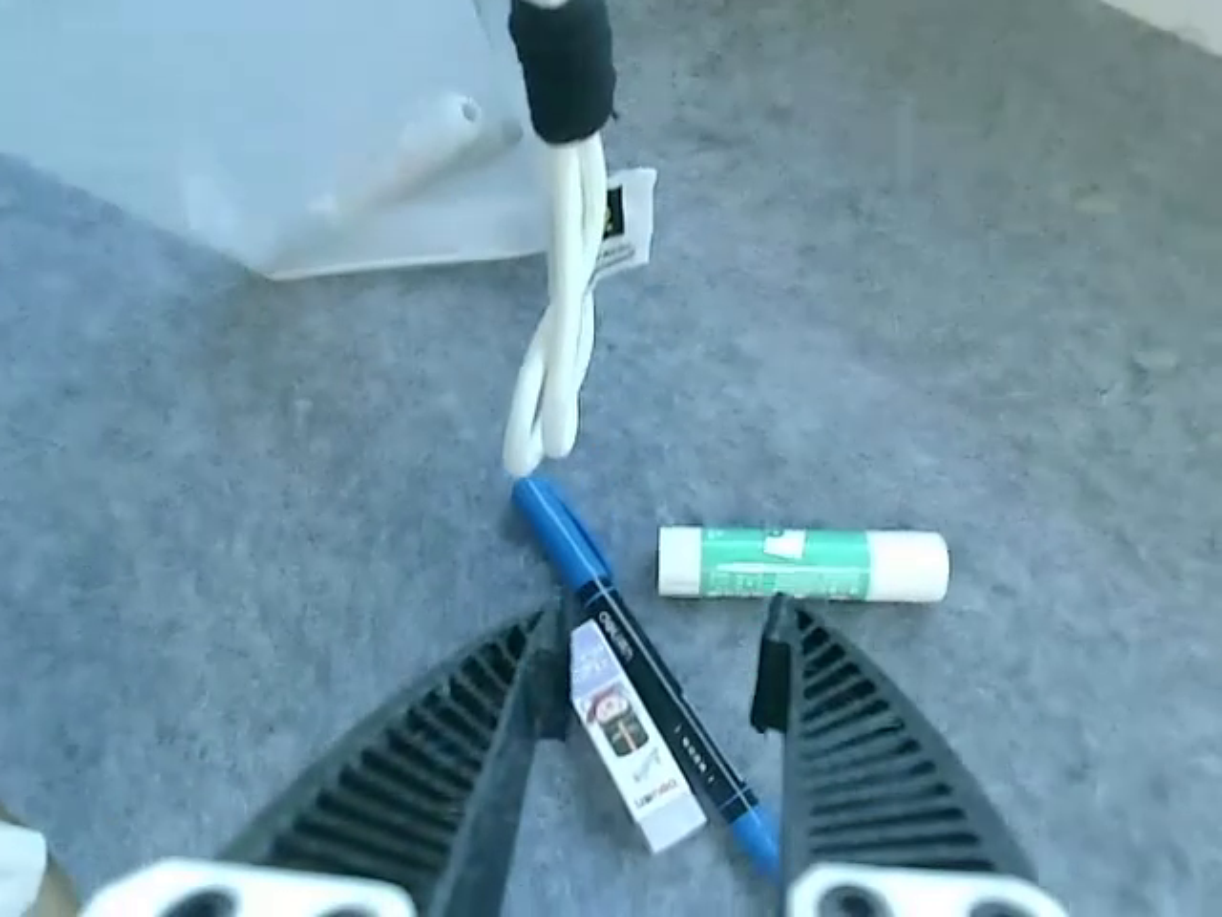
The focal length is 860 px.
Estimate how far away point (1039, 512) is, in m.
0.268
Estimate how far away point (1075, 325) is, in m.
0.301
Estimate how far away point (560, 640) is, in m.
0.122
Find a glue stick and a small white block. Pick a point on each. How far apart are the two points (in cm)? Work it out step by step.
Glue stick: at (802, 564), depth ≈ 24.3 cm
Small white block: at (625, 742), depth ≈ 22.3 cm
Difference in the image plane ≈ 6.6 cm
Depth difference = 24.3 - 22.3 = 2.0 cm
Straight-line distance = sqrt(difference in the image plane^2 + depth difference^2) = sqrt(6.6^2 + 2.0^2) = 6.9 cm
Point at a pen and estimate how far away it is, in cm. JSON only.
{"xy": [640, 673], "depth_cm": 23.8}
